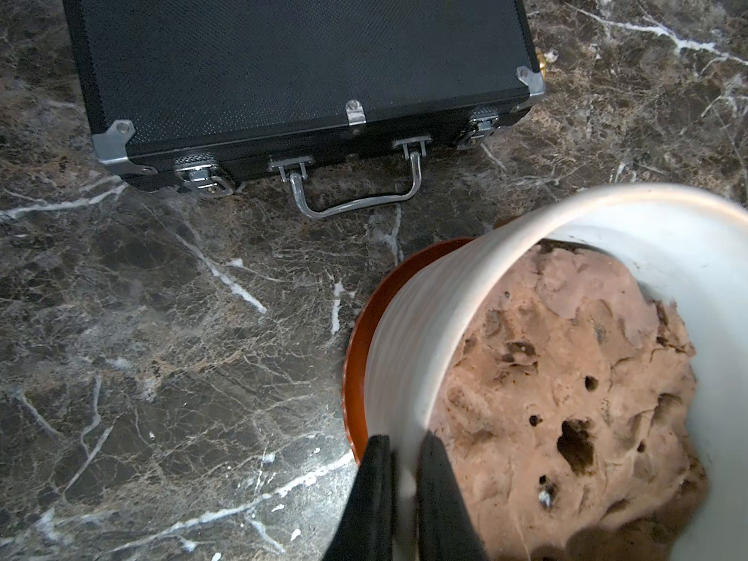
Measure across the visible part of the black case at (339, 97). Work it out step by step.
Physical span ≈ 29.3 cm
Opposite edges: (83, 97), (540, 97)
Span in pixels = 540 − 83 = 457 px
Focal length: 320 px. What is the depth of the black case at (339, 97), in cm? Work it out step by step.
Distance from the camera = focal length × physical span ÷ span in pixels = 320 × 29.3 ÷ 457 = 20.5 cm
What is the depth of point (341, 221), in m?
0.26
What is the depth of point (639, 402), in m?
0.15
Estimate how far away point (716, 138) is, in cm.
35.6
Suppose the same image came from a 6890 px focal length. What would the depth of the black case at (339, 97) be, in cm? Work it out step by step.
Distance from the camera = focal length × physical span ÷ span in pixels = 6890 × 29.3 ÷ 457 = 441.7 cm
